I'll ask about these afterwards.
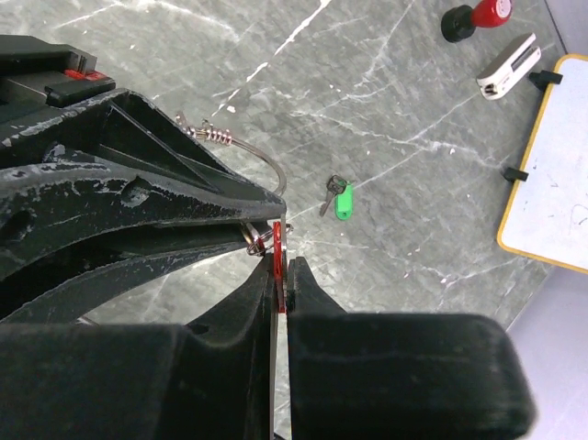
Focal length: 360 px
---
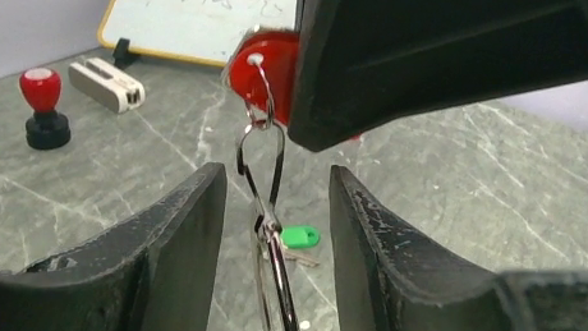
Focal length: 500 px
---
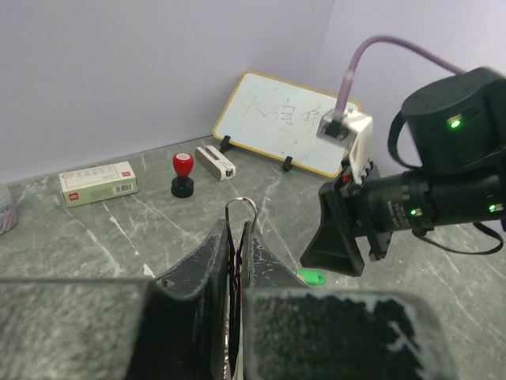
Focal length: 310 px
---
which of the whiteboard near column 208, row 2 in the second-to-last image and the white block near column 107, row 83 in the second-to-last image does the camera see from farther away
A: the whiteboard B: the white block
A
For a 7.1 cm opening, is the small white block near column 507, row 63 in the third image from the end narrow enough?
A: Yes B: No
A
